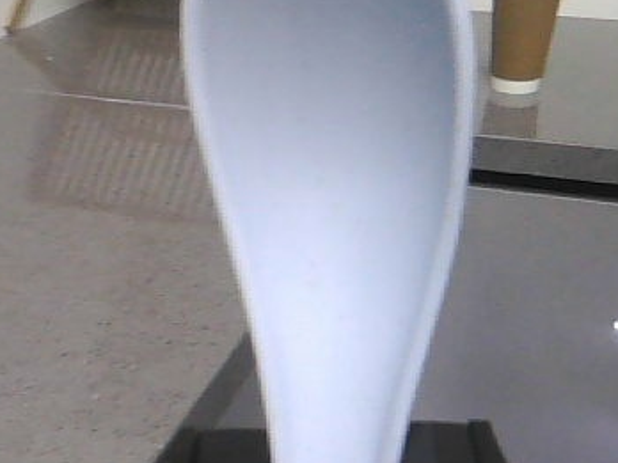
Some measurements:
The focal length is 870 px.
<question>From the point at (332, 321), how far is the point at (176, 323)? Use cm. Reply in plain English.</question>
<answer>I get 51.3 cm.</answer>
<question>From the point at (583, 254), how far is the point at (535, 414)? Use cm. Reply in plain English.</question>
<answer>I get 22.8 cm.</answer>
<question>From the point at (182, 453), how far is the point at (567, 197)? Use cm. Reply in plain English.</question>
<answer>I get 90.5 cm.</answer>
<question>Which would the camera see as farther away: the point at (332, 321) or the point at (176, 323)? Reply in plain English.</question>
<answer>The point at (176, 323) is further.</answer>
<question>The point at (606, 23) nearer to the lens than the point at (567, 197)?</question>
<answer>no</answer>
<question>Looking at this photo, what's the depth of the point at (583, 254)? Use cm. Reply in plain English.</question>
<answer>About 97.7 cm from the camera.</answer>
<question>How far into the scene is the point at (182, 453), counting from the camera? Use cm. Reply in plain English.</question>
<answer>Its depth is about 10.6 cm.</answer>
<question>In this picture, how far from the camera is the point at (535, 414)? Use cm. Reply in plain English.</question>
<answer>Somewhere near 107.9 cm.</answer>
